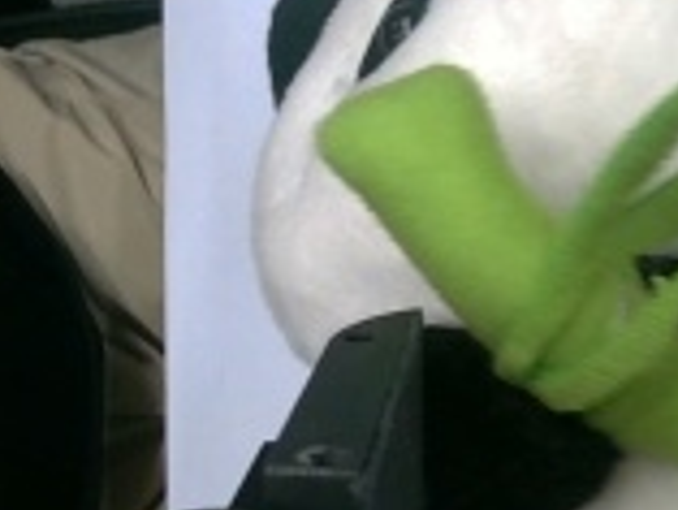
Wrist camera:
How far away does the green bamboo stalk near 554,257 sit from the point where this was shot?
Answer:
0.105 metres.
How far away does point 136,97 sit from the point where this was shot?
Answer:
0.394 metres.
How far away does point 580,438 sit from the point where this was shot?
Answer:
0.115 metres.
How far away does point 347,438 sit from the point where this was shot?
Answer:
0.077 metres.
How far away does point 136,473 sit from the point where this was shot?
Answer:
0.380 metres.
